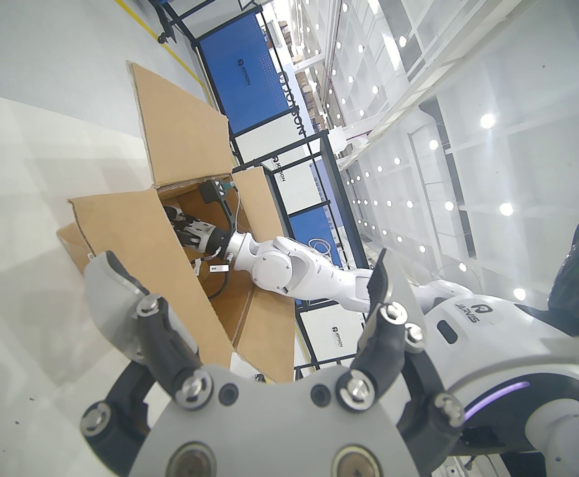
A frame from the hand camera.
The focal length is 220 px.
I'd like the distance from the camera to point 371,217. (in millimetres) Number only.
6554
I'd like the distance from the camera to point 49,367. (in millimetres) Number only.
200
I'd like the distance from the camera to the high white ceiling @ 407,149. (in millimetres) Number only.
5044
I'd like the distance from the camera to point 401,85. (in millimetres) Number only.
4247
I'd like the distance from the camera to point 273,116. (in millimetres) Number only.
3128
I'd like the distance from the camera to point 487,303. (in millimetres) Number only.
407
